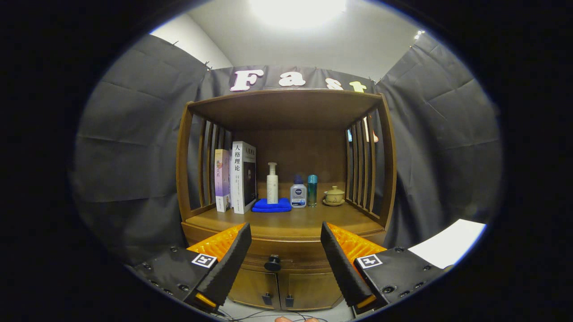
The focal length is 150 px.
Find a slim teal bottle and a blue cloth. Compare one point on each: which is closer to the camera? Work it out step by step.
Slim teal bottle: at (313, 179), depth ≈ 53.3 cm
Blue cloth: at (261, 207), depth ≈ 47.1 cm
Compare the depths: 47.1 < 53.3
Closer to the camera: blue cloth
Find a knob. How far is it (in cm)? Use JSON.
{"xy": [271, 265], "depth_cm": 24.7}
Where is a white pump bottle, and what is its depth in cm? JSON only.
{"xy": [271, 178], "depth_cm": 53.9}
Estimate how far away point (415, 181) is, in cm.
77.4
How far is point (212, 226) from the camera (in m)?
0.311
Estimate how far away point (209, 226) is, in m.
0.312
